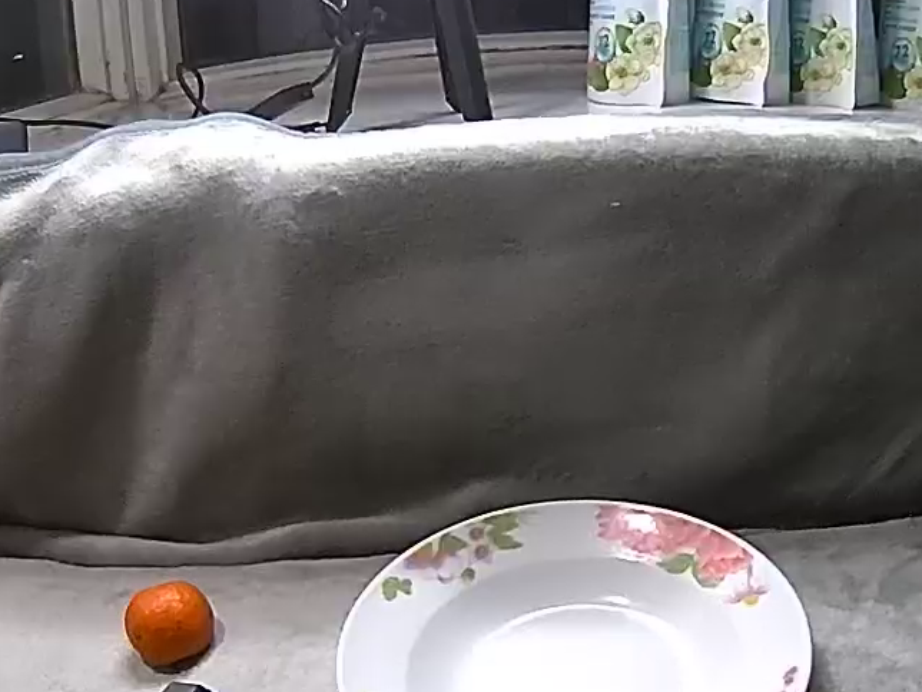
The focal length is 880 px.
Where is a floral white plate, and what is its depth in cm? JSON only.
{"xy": [559, 658], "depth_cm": 35.2}
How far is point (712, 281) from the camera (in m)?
0.379
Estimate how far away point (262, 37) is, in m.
1.050
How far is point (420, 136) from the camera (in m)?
0.370
